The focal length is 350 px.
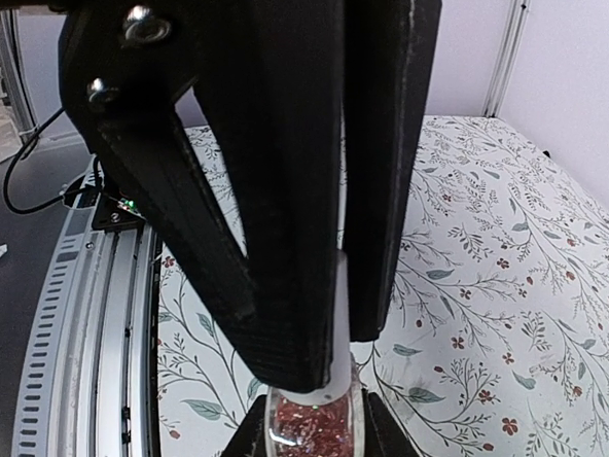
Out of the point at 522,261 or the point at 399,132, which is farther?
the point at 522,261

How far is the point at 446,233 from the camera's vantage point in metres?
0.402

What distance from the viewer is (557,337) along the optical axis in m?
0.290

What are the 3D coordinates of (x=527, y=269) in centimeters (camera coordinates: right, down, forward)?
(26.7, 4.9, 36.1)

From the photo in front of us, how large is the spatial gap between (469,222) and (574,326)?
0.620 ft

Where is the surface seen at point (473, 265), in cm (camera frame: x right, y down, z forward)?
(19.1, 4.1, 36.4)

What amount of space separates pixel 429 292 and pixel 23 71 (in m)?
0.744

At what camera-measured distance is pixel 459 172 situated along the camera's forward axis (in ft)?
1.671

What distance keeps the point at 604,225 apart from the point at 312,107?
0.634 m

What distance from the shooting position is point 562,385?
0.816 ft

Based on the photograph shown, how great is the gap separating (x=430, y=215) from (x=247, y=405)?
0.311 metres

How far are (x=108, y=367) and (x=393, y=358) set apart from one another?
247mm

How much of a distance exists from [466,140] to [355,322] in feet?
2.070

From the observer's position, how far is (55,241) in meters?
0.358

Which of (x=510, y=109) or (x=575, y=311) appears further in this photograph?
(x=510, y=109)

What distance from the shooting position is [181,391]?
250 mm

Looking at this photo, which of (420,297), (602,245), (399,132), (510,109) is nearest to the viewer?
(399,132)

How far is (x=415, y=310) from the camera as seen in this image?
1.046 feet

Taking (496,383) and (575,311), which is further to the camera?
(575,311)

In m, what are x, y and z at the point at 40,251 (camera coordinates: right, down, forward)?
(-0.321, 0.028, 0.343)

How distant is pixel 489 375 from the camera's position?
0.265 m

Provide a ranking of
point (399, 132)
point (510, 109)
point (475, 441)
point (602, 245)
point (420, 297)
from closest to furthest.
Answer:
point (399, 132)
point (475, 441)
point (420, 297)
point (602, 245)
point (510, 109)

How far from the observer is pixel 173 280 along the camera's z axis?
333 millimetres
